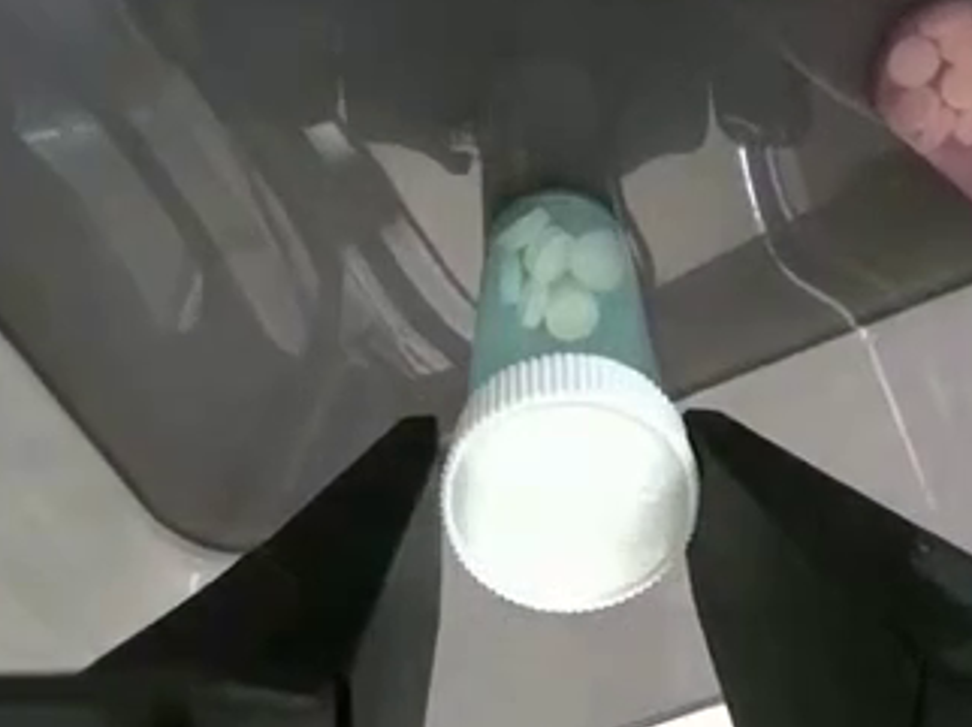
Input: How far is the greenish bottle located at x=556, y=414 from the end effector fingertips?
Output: 2.0 cm
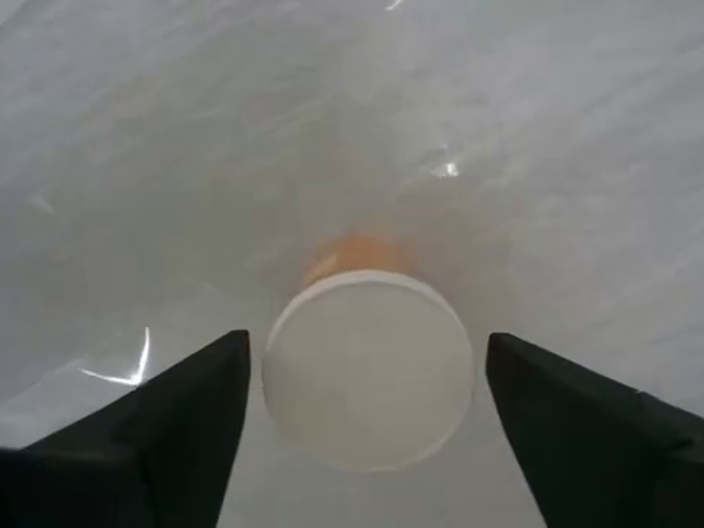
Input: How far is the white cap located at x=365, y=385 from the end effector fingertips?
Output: 1.1 cm
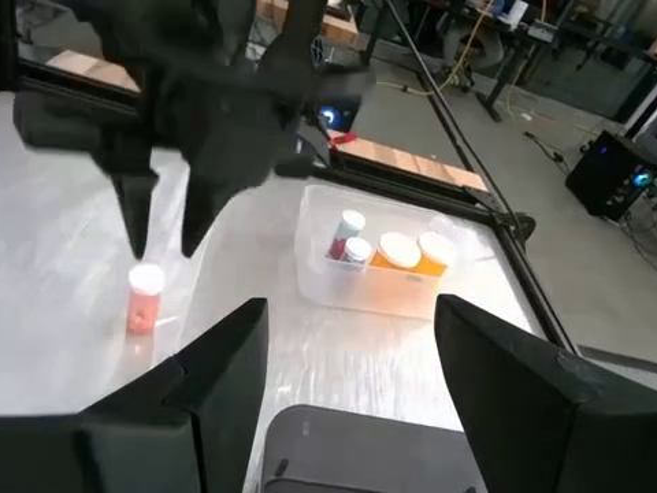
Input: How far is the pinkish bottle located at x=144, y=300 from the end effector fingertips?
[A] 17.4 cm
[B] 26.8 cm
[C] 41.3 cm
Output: [B] 26.8 cm
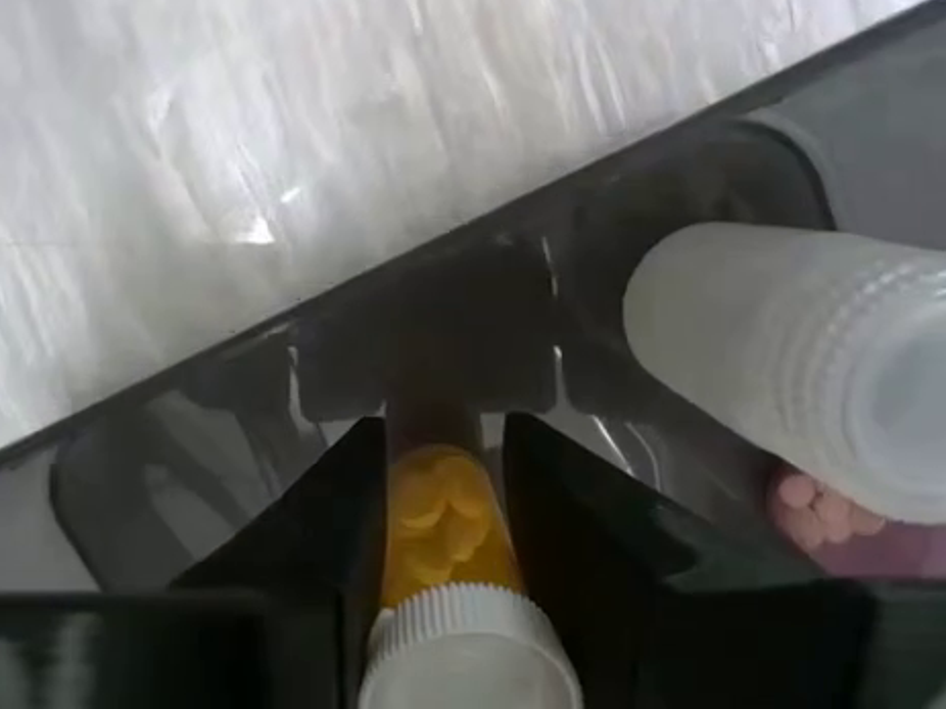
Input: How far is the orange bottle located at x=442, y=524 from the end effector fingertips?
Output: 2.3 cm
